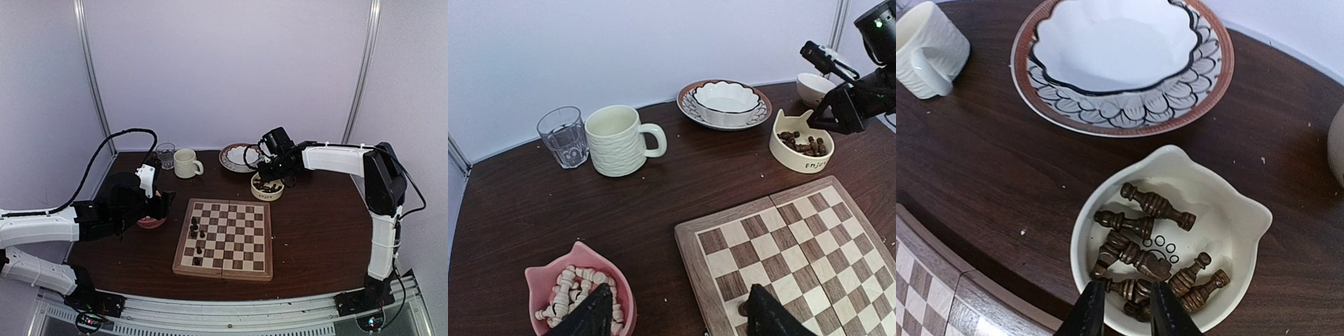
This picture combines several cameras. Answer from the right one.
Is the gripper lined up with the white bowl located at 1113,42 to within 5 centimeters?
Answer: no
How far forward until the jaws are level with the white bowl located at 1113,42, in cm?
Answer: Looks like 17.9 centimeters.
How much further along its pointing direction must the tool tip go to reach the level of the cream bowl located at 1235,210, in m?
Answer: 0.063 meters from the fingertips.
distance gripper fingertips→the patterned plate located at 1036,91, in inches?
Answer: My estimate: 6.7 inches.
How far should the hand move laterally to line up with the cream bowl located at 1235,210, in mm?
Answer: It's 75 millimeters to the right.
